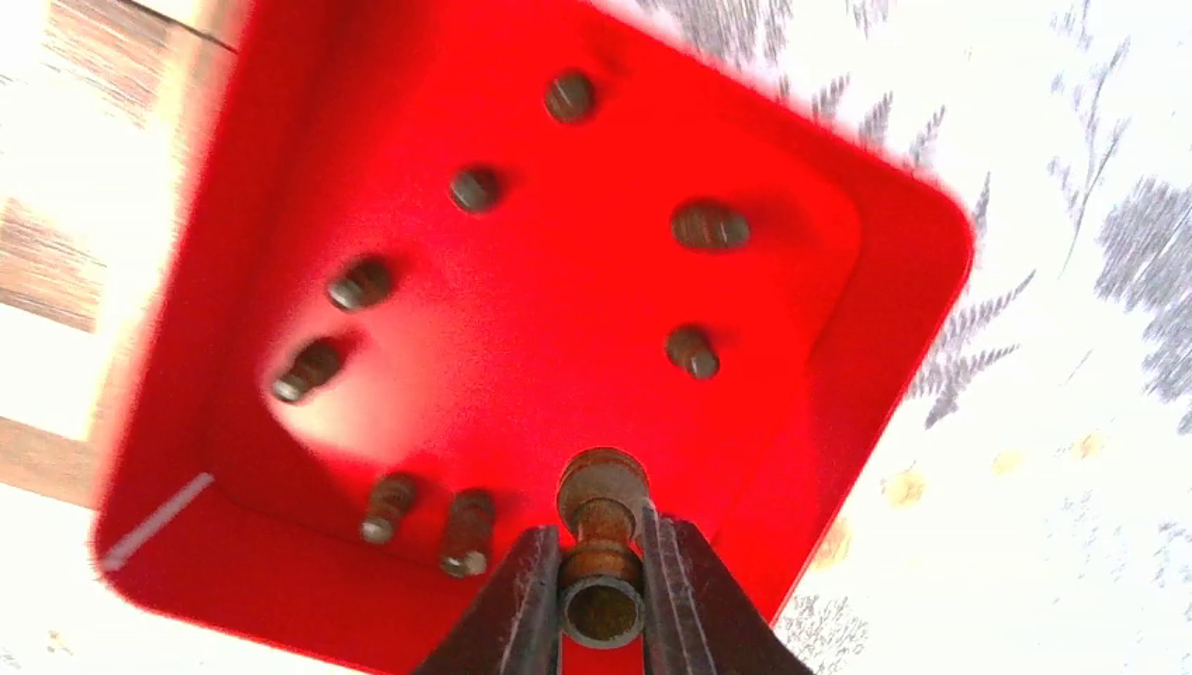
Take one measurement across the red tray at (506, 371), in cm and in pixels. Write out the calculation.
True size ≈ 18.2 cm
Opposite edges: (183, 240), (853, 481)
Size in pixels = sqrt((853 - 183)^2 + (481 - 240)^2) = 712 px
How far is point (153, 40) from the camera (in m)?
0.153
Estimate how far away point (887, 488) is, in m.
0.237
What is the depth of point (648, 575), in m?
0.076
